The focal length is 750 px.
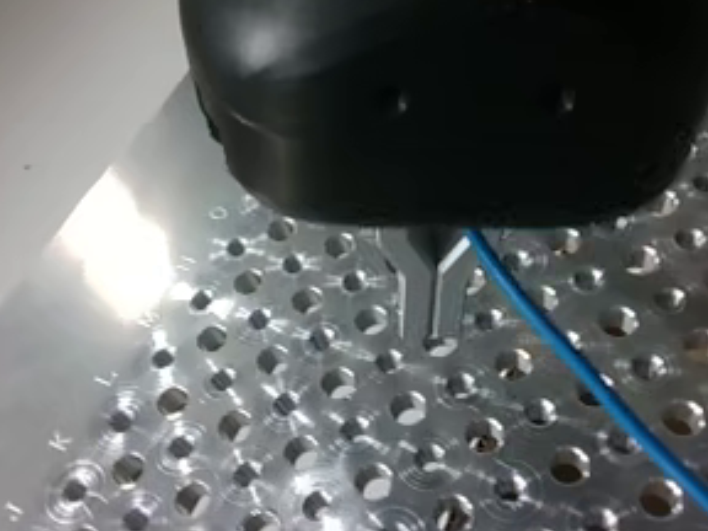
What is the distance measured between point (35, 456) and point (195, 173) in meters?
0.10

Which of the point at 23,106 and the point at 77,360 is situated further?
the point at 23,106

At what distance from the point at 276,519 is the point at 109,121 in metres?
0.17

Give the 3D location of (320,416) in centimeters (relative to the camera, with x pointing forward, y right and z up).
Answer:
(18.8, -0.8, -3.8)

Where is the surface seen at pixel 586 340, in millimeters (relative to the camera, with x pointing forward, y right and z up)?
(185, 58, -19)

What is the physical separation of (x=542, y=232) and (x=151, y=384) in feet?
0.38

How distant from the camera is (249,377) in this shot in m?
0.20

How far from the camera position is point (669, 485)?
0.16m

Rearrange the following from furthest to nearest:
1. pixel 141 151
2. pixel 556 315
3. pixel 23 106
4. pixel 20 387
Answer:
pixel 23 106 > pixel 141 151 > pixel 20 387 > pixel 556 315

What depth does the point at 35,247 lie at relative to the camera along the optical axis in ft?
0.83

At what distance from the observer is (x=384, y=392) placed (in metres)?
0.19

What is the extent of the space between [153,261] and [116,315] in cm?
2.0

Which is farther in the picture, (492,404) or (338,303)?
(338,303)

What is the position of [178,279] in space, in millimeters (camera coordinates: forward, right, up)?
(224, -52, -4)

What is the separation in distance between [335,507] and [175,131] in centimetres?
14.7

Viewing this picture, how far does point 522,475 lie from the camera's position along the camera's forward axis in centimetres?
16.9

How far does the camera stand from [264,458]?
0.18m

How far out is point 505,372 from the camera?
0.19m

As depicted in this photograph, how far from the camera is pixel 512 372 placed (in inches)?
7.32

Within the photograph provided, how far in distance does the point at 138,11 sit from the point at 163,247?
14.0cm

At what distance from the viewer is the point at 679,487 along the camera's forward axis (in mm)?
160

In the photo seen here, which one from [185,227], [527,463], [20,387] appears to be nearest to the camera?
[527,463]

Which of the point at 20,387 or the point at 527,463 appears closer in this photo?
the point at 527,463
